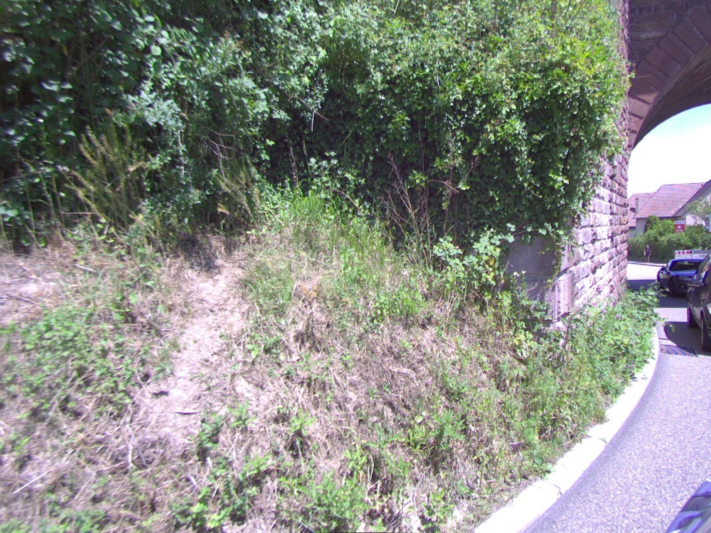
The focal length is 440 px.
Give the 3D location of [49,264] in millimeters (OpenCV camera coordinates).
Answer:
(-1757, -14, 2582)

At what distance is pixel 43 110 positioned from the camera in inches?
112

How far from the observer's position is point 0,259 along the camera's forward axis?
2.51m

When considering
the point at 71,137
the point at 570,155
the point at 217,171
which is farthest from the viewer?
the point at 570,155

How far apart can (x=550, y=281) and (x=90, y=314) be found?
342 cm

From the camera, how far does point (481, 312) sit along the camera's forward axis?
4.02m

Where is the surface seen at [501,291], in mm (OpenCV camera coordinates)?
(1359, 225, 4067)

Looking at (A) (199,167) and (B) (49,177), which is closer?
(B) (49,177)

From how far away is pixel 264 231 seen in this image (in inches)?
133

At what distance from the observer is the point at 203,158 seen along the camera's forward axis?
11.4 ft

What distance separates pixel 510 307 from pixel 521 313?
102 millimetres

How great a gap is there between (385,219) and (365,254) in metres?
0.73

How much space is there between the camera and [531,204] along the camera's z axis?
156 inches

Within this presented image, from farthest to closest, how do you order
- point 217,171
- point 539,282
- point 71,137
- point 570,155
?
point 539,282 → point 570,155 → point 217,171 → point 71,137

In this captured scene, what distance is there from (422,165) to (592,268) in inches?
121

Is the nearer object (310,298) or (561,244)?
(310,298)

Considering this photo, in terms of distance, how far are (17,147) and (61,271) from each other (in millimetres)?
805

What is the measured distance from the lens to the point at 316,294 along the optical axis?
118 inches

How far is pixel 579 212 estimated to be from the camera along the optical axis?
4.43 m

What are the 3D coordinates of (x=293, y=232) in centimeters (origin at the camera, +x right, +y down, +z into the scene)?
(-49, -26, 351)

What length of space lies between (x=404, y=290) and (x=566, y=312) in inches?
74.7

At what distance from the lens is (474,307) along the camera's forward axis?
12.4ft

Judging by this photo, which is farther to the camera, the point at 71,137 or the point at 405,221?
the point at 405,221
